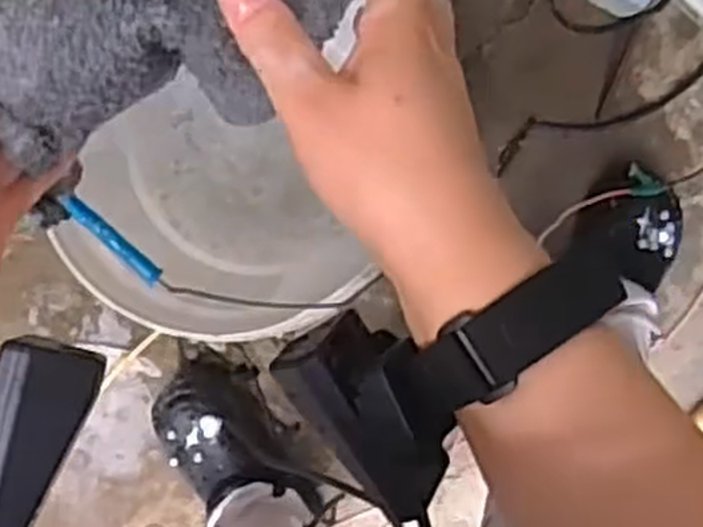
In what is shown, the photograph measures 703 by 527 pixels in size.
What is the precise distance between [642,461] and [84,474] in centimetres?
98.0

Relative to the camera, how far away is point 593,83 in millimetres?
1097

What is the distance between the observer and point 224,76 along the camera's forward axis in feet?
1.23

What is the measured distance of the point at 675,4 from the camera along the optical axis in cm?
107.3

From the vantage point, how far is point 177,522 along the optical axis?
3.937 ft

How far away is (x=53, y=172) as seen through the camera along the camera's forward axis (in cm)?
36.4

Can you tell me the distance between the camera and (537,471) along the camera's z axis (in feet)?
0.96

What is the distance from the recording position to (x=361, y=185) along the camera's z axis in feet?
1.02

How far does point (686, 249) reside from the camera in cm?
112.8

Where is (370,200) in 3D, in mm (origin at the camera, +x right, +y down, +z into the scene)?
(7, -20, 311)

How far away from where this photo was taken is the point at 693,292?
1127mm

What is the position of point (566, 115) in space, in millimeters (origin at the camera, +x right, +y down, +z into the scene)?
(243, -166, 1097)

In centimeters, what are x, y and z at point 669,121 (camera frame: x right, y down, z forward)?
(36.6, -16.3, 111.9)
